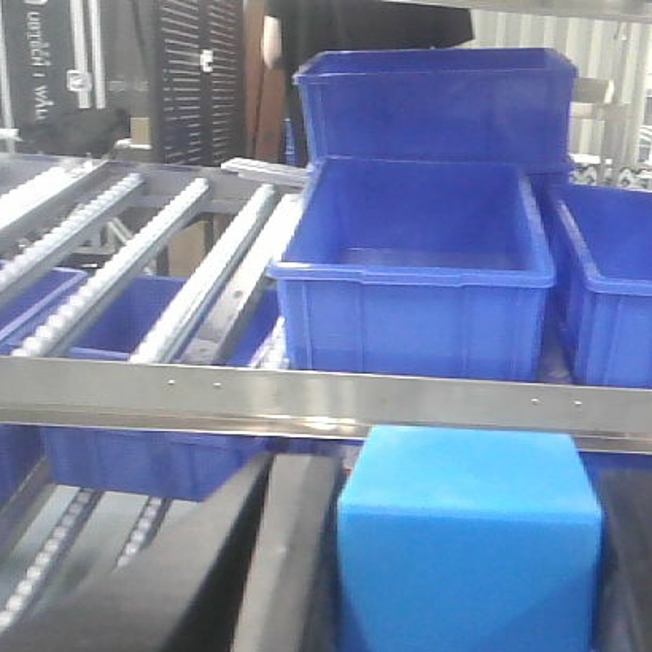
Prompt: The top bin near [461, 104] — how long is it (cm)?
Response: Roughly 46.2 centimetres

Prompt: Estimate the distance between the camera and the blue block near [469, 528]. (in cm)
Response: Roughly 9.5 centimetres

Prompt: Estimate how far from the lens the top bin near [461, 104] is. (in cm)
Response: Roughly 140.2 centimetres

